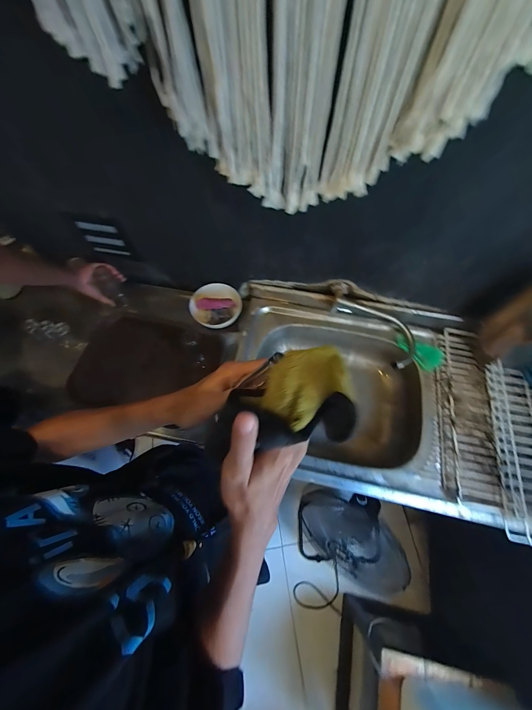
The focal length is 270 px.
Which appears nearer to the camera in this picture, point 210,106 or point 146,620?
point 146,620

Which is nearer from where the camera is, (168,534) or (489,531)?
(168,534)

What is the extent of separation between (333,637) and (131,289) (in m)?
1.547

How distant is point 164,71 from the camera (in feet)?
1.208

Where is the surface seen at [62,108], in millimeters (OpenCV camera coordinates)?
(-421, -510, 562)

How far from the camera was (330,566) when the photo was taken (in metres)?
1.184

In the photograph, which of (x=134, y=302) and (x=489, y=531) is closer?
(x=134, y=302)

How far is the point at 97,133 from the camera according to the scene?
61.8 cm

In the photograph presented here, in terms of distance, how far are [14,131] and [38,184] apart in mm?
147

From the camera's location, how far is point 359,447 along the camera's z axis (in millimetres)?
804

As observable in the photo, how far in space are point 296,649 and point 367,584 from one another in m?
0.448

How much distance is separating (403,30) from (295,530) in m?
1.504

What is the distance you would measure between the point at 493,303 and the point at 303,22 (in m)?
0.695

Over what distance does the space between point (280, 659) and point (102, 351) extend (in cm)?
137.4

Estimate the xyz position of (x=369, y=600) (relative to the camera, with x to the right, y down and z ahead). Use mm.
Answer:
(446, 1059, 1172)

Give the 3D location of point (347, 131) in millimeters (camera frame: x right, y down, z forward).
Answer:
(113, -309, 375)

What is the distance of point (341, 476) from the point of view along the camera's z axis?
649mm

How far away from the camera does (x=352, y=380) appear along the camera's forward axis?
0.904 m

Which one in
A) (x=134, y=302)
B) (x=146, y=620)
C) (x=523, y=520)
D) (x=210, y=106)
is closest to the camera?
(x=146, y=620)

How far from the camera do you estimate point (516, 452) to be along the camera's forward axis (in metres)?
0.643

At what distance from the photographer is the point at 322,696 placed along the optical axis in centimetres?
102.7

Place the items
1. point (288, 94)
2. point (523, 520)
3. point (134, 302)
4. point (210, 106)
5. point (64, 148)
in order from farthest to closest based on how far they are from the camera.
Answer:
point (134, 302) → point (64, 148) → point (523, 520) → point (210, 106) → point (288, 94)

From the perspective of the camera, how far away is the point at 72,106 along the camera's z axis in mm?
550
